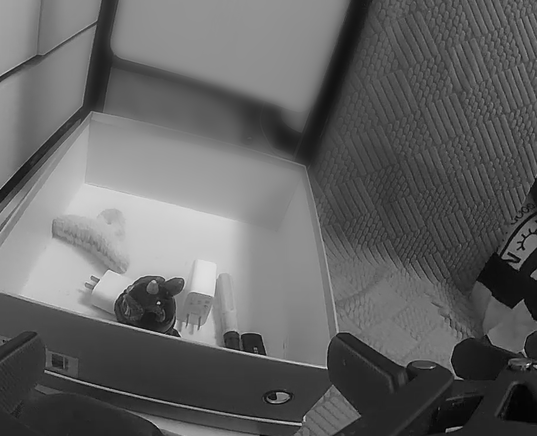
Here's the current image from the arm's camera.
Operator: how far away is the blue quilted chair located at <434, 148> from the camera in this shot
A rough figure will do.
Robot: It's roughly 62 cm from the lens.
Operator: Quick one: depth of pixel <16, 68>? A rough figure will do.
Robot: I'd estimate 63 cm.
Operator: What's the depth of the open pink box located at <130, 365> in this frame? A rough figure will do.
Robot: The depth is 34 cm.
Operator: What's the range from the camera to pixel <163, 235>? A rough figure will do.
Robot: Looks like 60 cm.
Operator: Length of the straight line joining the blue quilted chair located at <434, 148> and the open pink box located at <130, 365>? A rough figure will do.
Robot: The distance is about 51 cm.
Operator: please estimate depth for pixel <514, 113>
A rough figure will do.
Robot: 59 cm or so.
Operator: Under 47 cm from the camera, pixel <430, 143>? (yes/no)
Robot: no
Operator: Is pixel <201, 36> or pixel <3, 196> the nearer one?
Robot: Pixel <201, 36> is the nearer one.
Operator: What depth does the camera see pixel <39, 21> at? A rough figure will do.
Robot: Estimated at 63 cm.
